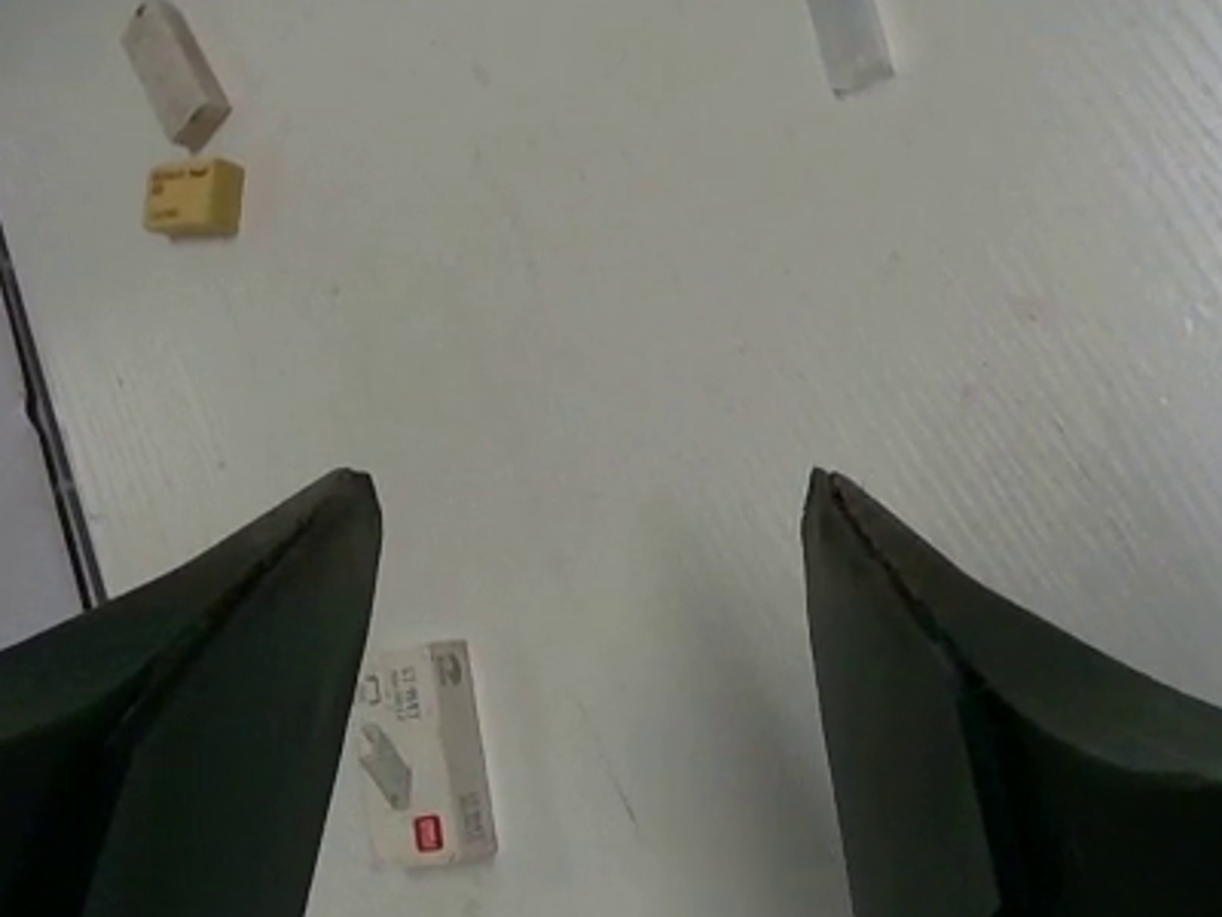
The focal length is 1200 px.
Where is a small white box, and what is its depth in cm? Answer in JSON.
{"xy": [426, 765], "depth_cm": 30.3}
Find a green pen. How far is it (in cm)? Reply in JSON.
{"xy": [853, 44], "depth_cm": 28.1}
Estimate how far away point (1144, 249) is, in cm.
24.2
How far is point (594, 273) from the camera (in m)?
0.311
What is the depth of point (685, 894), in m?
0.278
